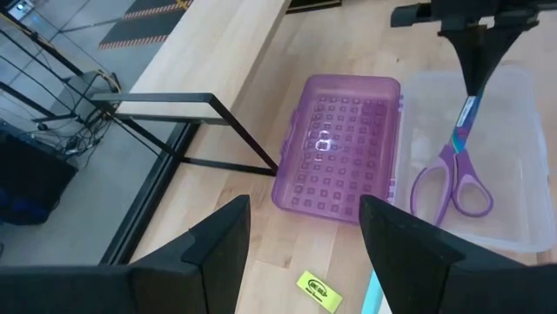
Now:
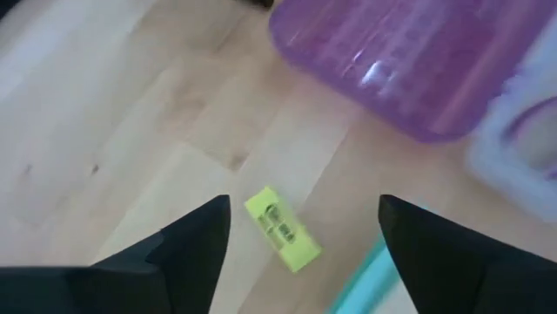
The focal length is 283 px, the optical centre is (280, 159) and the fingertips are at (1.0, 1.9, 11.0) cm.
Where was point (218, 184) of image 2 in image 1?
[280, 278]
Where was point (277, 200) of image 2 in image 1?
[312, 277]
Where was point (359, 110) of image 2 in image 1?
[337, 224]
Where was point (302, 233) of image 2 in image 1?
[330, 290]
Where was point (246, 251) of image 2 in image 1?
[305, 309]
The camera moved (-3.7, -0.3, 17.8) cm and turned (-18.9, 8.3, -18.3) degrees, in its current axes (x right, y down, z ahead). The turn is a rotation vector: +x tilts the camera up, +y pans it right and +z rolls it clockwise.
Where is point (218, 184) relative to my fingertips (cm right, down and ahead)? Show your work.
In image 1: (280, 278)
Lens distortion: small
With the camera's turn undone = (280, 278) rotated by (18.9, -8.3, 18.3) degrees = (219, 169)
Disparity in y = 169 - 184 = -15 px
Pixels from centre = 169 - 159 = 10 px
Depth = (focal length * move down - pixels from centre * move ahead) / disparity = (283 * (-0.3) - 10 * 17.8) / (-15) = (-84.9 - 178) / (-15) = -262.9 / (-15) = 17.5 cm
Right of the camera = (x - centre x) * depth / focal length = (218 - 280) * 17.5 / 283 = -3.8 cm
Down from the camera = (y - centre y) * depth / focal length = (184 - 159) * 17.5 / 283 = 1.5 cm
From the fingertips = (right, down, depth) - fingertips = (-3.8, 1.5, 17.5) - (1.0, 1.9, 11.0) = (-4.8, -0.4, 6.5) cm
Would closing now pinch that exact spot? no
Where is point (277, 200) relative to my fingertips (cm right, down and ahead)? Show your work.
In image 1: (312, 277)
Lens distortion: small
With the camera's turn undone = (312, 277) rotated by (18.9, -8.3, 18.3) degrees = (249, 176)
Disparity in x = 249 - 277 = -28 px
Pixels from centre = 249 - 280 = -31 px
Depth = (focal length * move right - pixels from centre * move ahead) / disparity = (283 * (-3.7) - (-31) * 17.8) / (-28) = (-1047.1 - (-551.8)) / (-28) = -495.3 / (-28) = 17.7 cm
Right of the camera = (x - centre x) * depth / focal length = (277 - 280) * 17.7 / 283 = -0.2 cm
Down from the camera = (y - centre y) * depth / focal length = (200 - 159) * 17.7 / 283 = 2.6 cm
From the fingertips = (right, down, depth) - fingertips = (-0.2, 2.6, 17.7) - (1.0, 1.9, 11.0) = (-1.2, 0.7, 6.7) cm
Would closing now pinch that exact spot? no
